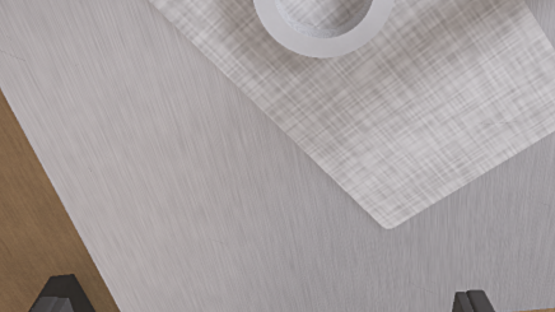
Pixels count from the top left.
* **real distance pixel (491, 208) to pixel (349, 143) (mm):** 175
* **depth at pixel (143, 194) (mm):** 483
* **distance from camera to pixel (248, 124) (mm):** 429
* **depth reading for pixel (349, 143) (mm):** 431
* **depth at pixel (491, 208) (mm):** 468
* **depth of pixel (349, 3) (mm):** 357
* **pixel (225, 166) camera range (mm):** 457
